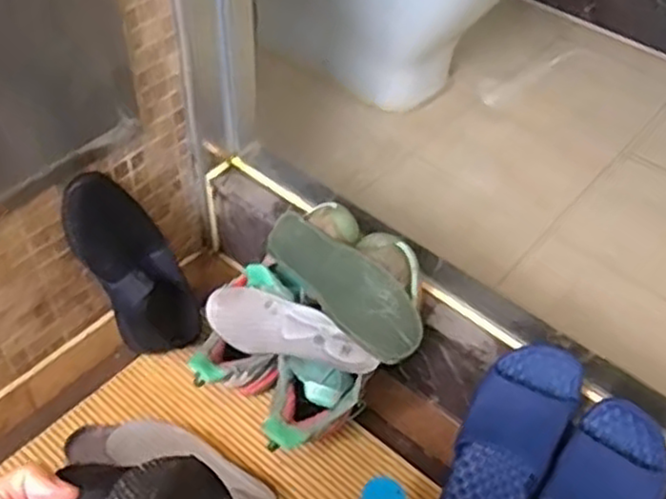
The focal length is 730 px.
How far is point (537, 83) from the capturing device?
159.6 cm

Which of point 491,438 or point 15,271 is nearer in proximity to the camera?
point 491,438

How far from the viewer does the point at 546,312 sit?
1.107m

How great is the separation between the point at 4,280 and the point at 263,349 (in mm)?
336

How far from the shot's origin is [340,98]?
4.602 ft

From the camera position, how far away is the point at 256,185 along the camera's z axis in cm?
106.5

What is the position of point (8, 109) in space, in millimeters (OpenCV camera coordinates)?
(-345, -148, 787)

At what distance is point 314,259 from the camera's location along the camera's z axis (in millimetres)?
900

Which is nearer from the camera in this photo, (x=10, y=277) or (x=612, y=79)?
(x=10, y=277)

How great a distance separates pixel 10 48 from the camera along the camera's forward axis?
0.754m

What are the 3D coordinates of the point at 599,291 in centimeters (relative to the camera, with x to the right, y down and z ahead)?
(41.8, 6.7, 113.7)

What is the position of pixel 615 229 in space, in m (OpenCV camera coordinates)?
(0.491, -0.035, 1.261)

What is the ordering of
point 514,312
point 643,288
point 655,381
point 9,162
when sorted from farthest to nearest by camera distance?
point 643,288
point 655,381
point 514,312
point 9,162

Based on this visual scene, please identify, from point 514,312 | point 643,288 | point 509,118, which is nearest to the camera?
point 514,312

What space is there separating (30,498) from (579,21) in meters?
1.661

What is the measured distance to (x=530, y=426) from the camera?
82.0 cm

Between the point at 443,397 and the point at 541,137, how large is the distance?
70.7cm

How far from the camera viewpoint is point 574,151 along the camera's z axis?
4.712 ft

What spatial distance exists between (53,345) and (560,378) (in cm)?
69.1

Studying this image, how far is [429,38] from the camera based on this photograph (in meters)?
1.361

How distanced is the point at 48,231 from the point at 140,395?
0.254 m

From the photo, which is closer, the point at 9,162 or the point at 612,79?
the point at 9,162

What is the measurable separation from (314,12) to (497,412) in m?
0.808
